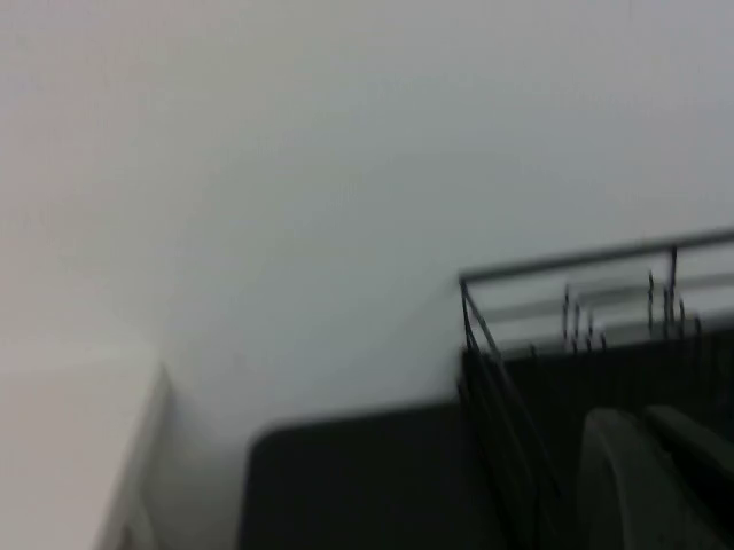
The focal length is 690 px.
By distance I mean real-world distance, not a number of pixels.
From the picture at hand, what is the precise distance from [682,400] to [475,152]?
30.9 centimetres

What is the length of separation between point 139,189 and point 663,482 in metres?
0.604

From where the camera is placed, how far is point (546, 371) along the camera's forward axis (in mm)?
732

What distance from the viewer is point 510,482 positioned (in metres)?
0.578

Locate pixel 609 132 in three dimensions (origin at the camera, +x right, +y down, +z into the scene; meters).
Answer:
(0.221, -0.137, 0.625)

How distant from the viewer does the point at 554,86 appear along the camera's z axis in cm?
60.1

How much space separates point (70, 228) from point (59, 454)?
20.8 cm

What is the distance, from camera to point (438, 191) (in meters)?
0.645

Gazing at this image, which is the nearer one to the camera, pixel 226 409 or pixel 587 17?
pixel 587 17

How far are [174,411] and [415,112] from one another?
1.350 feet

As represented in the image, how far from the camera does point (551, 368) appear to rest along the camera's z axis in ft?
2.419

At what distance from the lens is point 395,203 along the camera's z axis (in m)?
0.648

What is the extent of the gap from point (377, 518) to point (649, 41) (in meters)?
0.468

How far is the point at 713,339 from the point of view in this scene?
0.742 metres

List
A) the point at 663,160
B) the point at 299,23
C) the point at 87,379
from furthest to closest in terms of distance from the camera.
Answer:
the point at 87,379 → the point at 663,160 → the point at 299,23

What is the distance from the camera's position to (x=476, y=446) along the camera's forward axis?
0.672m

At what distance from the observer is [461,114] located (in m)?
0.608

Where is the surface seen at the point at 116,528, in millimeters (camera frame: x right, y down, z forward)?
(-207, 205, 587)

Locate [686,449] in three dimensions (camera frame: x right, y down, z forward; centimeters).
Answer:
(4.4, 2.2, 9.4)

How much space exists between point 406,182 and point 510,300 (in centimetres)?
17.8

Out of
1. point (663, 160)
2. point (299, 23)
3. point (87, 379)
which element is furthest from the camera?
point (87, 379)

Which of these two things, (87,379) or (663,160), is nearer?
(663,160)
